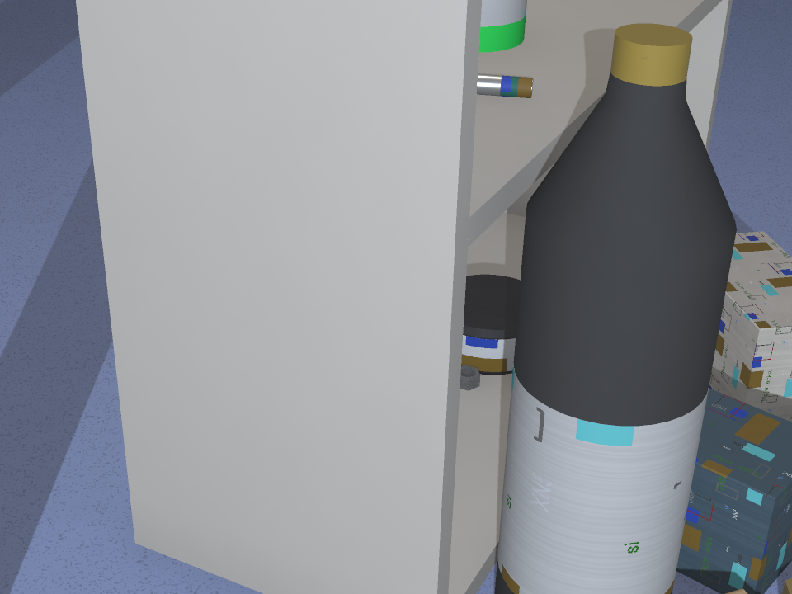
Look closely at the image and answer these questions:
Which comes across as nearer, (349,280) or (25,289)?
(349,280)

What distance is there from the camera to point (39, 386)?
0.80 m

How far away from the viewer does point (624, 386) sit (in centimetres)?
49.9

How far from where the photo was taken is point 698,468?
621 mm

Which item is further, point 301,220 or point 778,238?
point 778,238

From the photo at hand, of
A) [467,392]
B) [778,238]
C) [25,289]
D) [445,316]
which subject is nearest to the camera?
[445,316]

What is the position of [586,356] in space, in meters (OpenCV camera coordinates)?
(0.079, 0.025, 0.497)

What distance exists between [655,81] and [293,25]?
0.14 meters

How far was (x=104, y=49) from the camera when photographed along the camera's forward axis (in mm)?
524

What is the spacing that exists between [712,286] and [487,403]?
0.30 metres

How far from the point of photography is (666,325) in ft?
1.59

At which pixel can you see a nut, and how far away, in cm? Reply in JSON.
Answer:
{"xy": [469, 378], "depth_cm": 78.2}

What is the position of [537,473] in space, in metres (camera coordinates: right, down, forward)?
(0.064, 0.079, 0.540)

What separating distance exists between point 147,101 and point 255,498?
0.21 meters

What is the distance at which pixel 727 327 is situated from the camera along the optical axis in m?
0.78

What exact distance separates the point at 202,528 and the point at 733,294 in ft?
1.21

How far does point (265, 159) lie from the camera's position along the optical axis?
51.0 cm

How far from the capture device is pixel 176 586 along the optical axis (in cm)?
63.9
